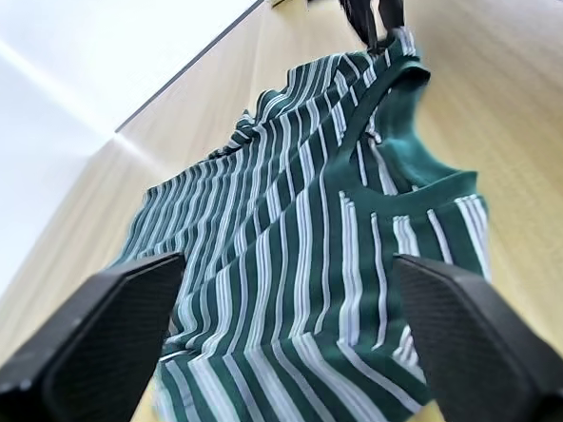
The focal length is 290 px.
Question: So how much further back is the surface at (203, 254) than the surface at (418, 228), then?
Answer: 0.108 m

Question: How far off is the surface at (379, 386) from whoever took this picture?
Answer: 0.135 m

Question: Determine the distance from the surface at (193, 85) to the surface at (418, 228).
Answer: 0.632 m

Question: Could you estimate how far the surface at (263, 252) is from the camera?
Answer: 0.234 m

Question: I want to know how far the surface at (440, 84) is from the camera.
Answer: 0.232 m

